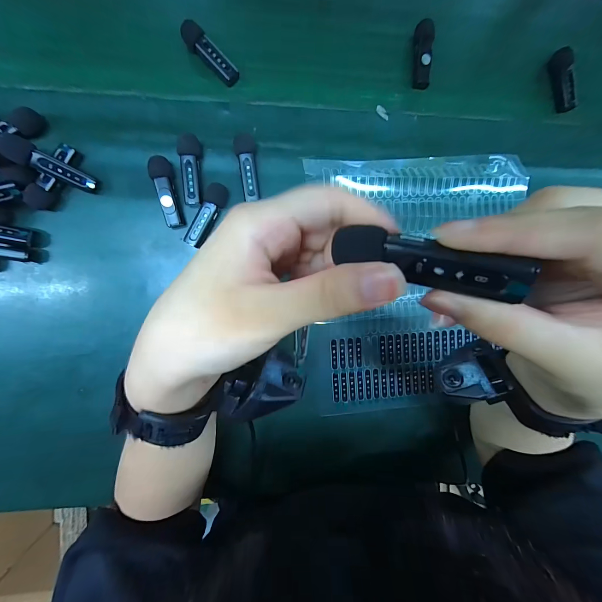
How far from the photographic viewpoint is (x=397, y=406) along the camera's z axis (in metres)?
0.312

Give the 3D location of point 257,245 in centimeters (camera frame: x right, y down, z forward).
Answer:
(-1.6, -2.1, 10.6)

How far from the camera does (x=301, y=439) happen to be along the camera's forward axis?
0.294 metres

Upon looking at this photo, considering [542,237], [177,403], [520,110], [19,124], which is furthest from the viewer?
[520,110]

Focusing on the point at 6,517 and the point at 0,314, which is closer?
the point at 0,314

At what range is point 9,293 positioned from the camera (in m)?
0.273

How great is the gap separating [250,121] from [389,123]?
143 millimetres

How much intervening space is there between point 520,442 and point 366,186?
0.265 metres

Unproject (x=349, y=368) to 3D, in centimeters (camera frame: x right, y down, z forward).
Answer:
(5.2, 7.4, 31.0)

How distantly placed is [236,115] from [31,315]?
0.280 meters

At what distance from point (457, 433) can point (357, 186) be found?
27.0cm

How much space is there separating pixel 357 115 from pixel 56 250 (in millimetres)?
333

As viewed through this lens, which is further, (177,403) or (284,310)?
(177,403)

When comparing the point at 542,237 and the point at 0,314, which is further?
the point at 0,314

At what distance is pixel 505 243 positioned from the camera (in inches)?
3.25

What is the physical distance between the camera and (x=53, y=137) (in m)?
0.259

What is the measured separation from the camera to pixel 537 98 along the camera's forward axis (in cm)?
32.3

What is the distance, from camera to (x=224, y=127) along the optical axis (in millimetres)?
280

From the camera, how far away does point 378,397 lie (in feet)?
1.029

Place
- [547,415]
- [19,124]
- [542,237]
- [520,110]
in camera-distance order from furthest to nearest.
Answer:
[520,110] > [19,124] > [547,415] > [542,237]

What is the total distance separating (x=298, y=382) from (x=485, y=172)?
29.7 centimetres

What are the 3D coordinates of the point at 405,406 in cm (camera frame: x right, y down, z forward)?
(11.4, 11.6, 31.1)

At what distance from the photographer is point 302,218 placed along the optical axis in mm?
112
